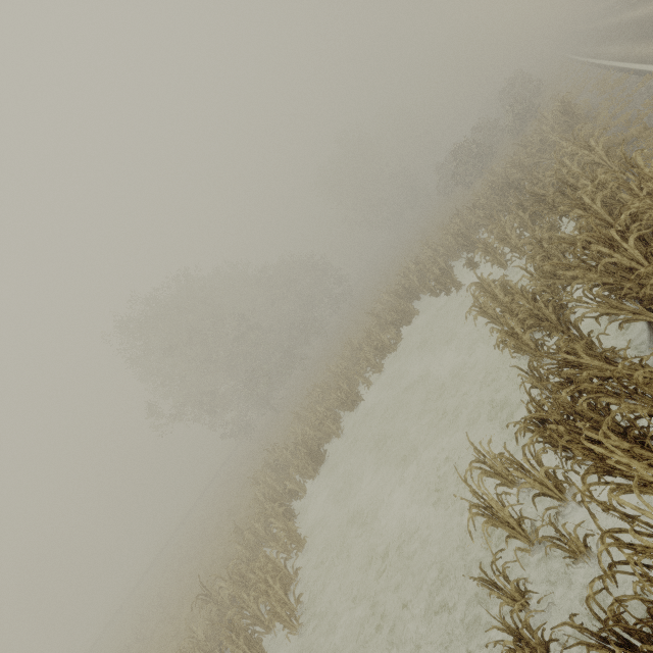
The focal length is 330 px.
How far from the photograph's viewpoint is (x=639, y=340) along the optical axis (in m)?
6.05

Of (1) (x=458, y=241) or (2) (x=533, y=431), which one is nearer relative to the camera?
(2) (x=533, y=431)

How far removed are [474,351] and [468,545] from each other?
21.1ft

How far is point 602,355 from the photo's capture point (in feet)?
16.5

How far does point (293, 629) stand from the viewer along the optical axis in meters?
8.32

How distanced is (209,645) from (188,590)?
960 centimetres

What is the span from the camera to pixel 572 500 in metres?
4.86

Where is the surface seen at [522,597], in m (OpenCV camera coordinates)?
(2.65, 3.66, 4.41)

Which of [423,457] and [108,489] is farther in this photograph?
[108,489]

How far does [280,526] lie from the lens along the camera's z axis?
36.0 feet

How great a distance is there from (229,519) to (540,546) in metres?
21.5

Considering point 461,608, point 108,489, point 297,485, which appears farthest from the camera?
point 108,489

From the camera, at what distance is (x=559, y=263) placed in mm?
6137

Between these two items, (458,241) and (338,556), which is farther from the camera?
(458,241)

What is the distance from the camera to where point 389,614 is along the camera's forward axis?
7031mm

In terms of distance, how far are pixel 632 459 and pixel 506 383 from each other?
543cm

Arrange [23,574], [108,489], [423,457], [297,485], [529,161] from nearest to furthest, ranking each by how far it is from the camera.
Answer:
1. [423,457]
2. [297,485]
3. [529,161]
4. [23,574]
5. [108,489]

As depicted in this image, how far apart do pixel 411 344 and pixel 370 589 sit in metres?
10.9

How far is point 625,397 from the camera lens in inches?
155
